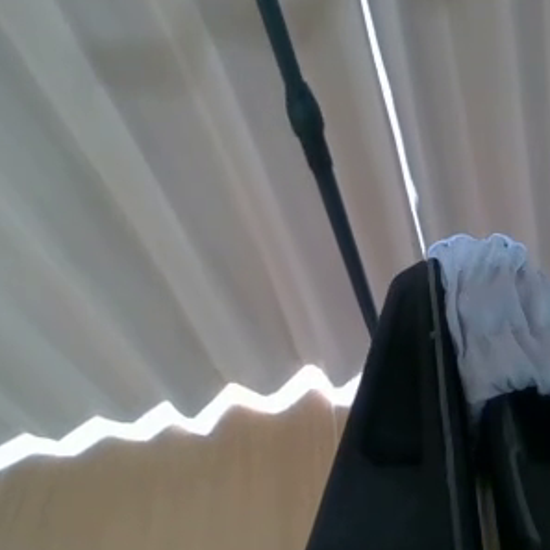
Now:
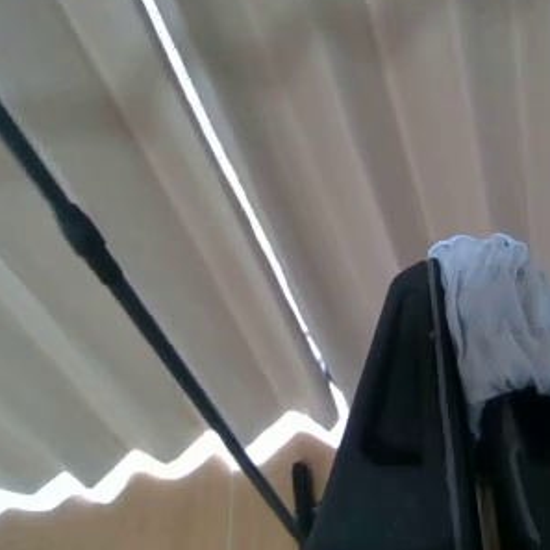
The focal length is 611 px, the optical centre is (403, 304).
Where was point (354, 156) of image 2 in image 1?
[512, 73]
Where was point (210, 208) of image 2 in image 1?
[360, 123]
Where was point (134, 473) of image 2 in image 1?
[232, 406]
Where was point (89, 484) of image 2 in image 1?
[190, 414]
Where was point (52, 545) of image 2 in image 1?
[156, 473]
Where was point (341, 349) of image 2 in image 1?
hidden
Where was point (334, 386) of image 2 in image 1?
hidden
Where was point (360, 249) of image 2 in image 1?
[494, 175]
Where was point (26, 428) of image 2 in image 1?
[140, 354]
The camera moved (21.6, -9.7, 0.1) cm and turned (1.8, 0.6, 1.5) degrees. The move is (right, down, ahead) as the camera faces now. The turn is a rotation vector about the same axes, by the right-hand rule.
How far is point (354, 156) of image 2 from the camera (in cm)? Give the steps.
In image 1: (512, 73)
Lens distortion: small
With the camera's turn undone = (512, 73) rotated by (-1.8, -0.6, -1.5) degrees = (498, 92)
Parallax in x = 498 - 354 = 144 px
Pixels from centre = 498 - 403 = 95 px
Depth = (focal length * move right - pixels from centre * move ahead) / parallax = (611 * 21.6 - 95 * 0.1) / 144 = (13197.6 - 9.5) / 144 = 13188.1 / 144 = 91.6 cm
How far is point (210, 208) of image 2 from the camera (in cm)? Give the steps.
In image 1: (360, 123)
Lens distortion: small
With the camera's turn undone = (360, 123) rotated by (-1.8, -0.6, -1.5) degrees = (350, 145)
Parallax in x = 350 - 210 = 140 px
Pixels from centre = 350 - 403 = -53 px
Depth = (focal length * move right - pixels from centre * move ahead) / parallax = (611 * 21.6 - (-53) * 0.1) / 140 = (13197.6 - (-5.3)) / 140 = 13202.9 / 140 = 94.3 cm
